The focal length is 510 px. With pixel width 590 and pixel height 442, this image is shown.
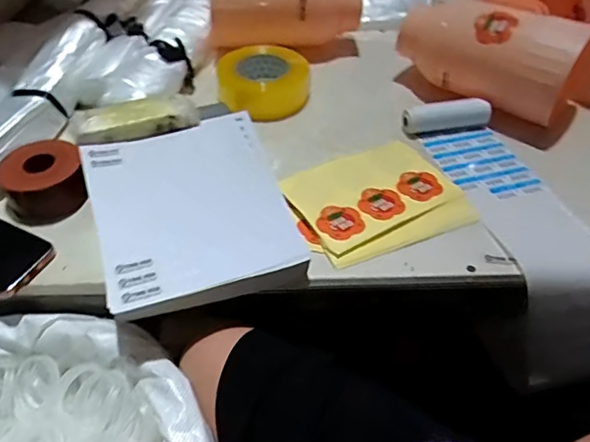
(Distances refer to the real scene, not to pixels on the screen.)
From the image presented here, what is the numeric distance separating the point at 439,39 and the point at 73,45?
0.521 meters

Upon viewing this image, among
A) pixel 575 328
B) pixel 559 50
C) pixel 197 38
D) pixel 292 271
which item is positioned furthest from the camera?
pixel 197 38

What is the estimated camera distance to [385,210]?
1.985ft

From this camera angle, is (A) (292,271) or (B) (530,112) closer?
(A) (292,271)

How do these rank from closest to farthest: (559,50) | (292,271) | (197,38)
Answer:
(292,271), (559,50), (197,38)

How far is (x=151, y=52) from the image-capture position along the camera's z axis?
0.754 m

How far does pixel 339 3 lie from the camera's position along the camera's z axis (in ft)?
2.667

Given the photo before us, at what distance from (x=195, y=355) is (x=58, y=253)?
194mm

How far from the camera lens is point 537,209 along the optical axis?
617 millimetres

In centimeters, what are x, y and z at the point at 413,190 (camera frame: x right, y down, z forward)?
(14.4, -3.8, 62.8)

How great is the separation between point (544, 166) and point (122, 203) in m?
0.554

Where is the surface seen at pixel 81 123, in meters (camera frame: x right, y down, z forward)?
(-0.270, -0.124, 0.630)

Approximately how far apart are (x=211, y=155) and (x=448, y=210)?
0.975ft

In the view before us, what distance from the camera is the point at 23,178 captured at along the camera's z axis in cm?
57.0

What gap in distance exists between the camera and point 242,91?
0.713 metres

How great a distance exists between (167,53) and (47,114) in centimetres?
20.2

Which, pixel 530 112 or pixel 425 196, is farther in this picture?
pixel 530 112

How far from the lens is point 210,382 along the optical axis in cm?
49.7

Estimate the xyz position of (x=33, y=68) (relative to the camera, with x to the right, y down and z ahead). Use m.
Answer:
(-0.376, -0.219, 0.713)

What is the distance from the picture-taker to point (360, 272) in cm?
55.3

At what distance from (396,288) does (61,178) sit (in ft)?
1.318

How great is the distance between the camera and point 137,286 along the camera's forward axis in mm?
487
